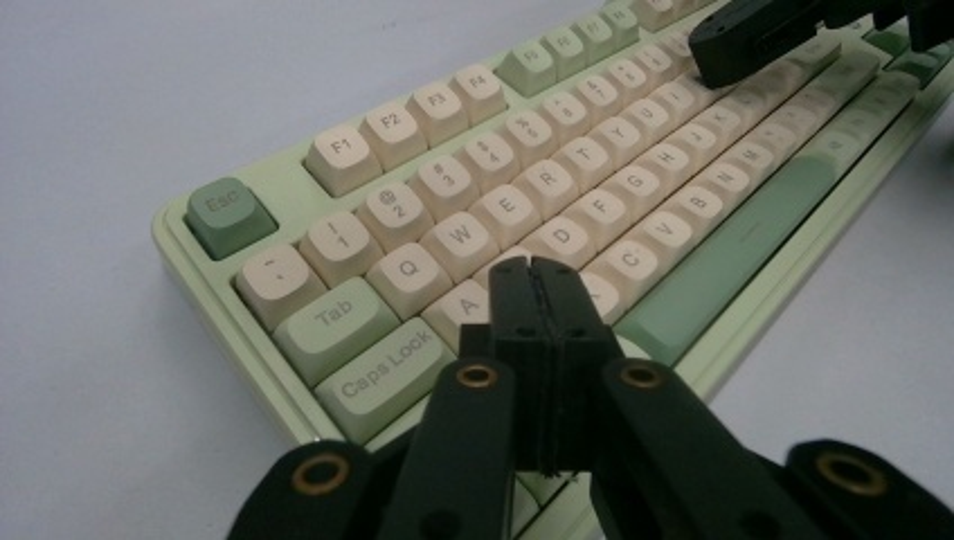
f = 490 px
In the camera image, which way should you not move to go from the green space bar at (667, 320) toward the key at (331, 329), left or right?
[A] right
[B] left
[A]
Should the camera pan right to bring the key at (331, 329) to the centre of the shot?
[A] no
[B] yes
[A]
To get the green space bar at (667, 320) more centred, should the arm rotate the camera a bit right?
[A] no
[B] yes
[B]
